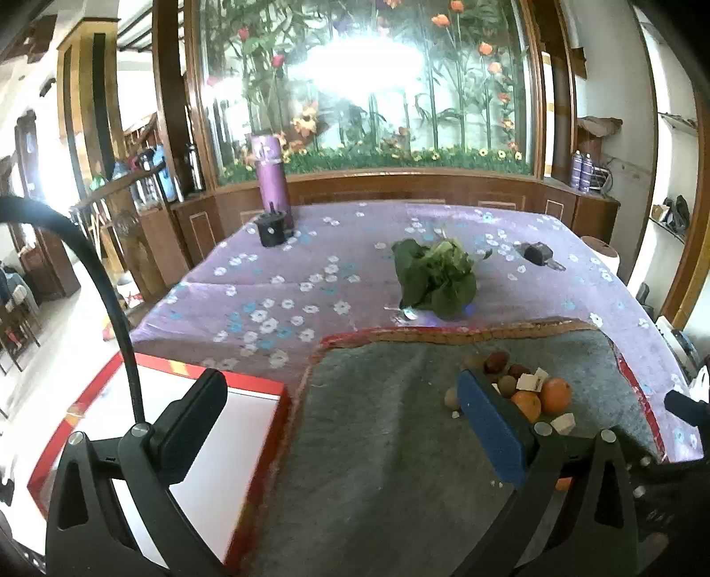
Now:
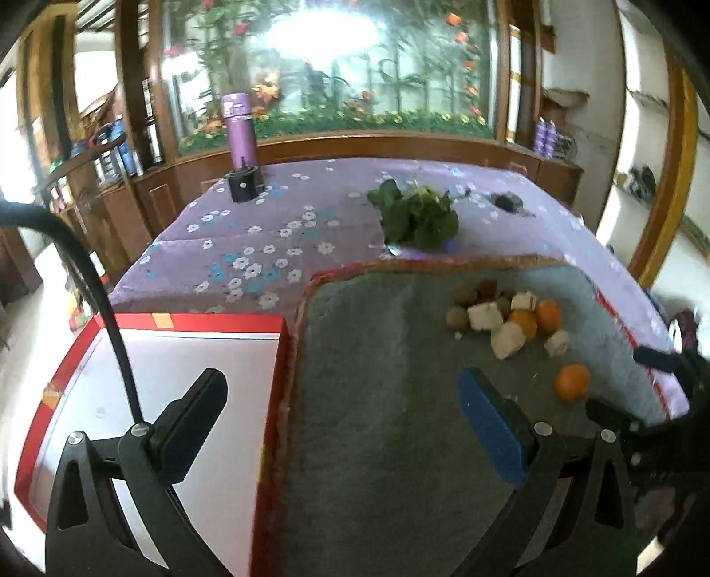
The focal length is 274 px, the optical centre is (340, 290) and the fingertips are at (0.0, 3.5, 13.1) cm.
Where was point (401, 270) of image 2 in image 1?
[411, 339]
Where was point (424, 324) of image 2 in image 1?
[423, 400]
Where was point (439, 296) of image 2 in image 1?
[445, 369]
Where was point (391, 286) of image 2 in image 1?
[398, 356]
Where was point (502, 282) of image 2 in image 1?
[515, 353]
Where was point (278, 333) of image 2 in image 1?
[278, 396]
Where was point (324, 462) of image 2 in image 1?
[298, 522]
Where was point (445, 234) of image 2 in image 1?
[463, 298]
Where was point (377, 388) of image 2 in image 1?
[362, 462]
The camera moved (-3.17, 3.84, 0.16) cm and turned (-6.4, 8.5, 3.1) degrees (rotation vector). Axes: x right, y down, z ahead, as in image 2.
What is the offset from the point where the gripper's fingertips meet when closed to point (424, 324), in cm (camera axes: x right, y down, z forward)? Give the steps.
In image 1: (423, 400)
Lens distortion: too large to triangulate
Estimated depth ≈ 24.0 cm
Right of the camera ≈ 7.6 cm
Down from the camera ≈ 3.1 cm
Offset = (right, down, depth) - fingertips = (7.6, 3.1, 24.0) - (0.0, 3.5, 13.1) = (7.6, -0.4, 10.9) cm
Between the fingers? no
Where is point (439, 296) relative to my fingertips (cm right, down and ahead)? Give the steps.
In image 1: (445, 369)
Lens distortion: too large to triangulate
Estimated depth ≈ 26.6 cm
Right of the camera ≈ 10.0 cm
Down from the camera ≈ 0.6 cm
Offset = (right, down, depth) - fingertips = (10.0, 0.6, 26.6) - (0.0, 3.5, 13.1) = (10.0, -2.9, 13.5) cm
Between the fingers? no
